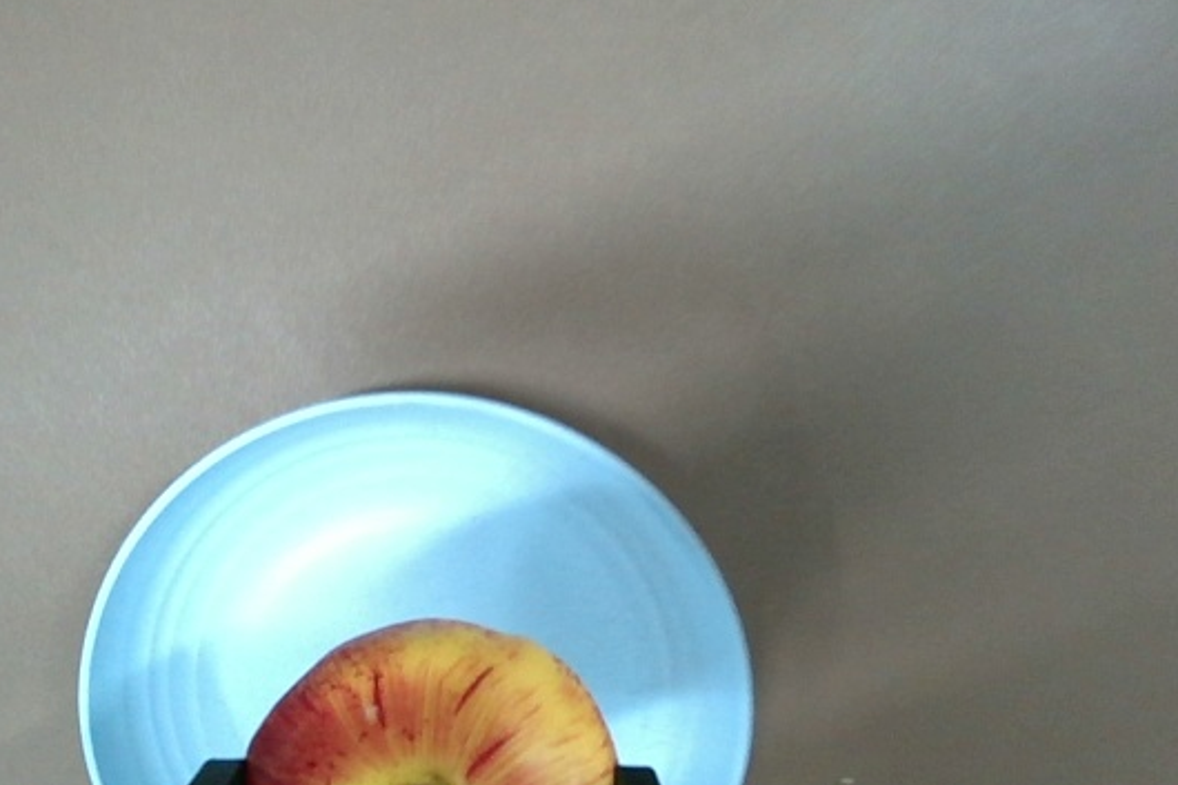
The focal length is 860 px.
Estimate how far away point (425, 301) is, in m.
0.253
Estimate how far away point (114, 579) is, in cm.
24.6
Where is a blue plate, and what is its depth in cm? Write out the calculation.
Pixel: (358, 514)
Endpoints: (93, 616), (739, 626)
Span in the image = √((739 - 93)² + (626 - 616)²) = 646 px
Real span ≈ 18.7 cm
Depth = focal length · real span / span in the image = 860 · 18.7 / 646 = 24.9 cm
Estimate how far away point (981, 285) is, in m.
0.251
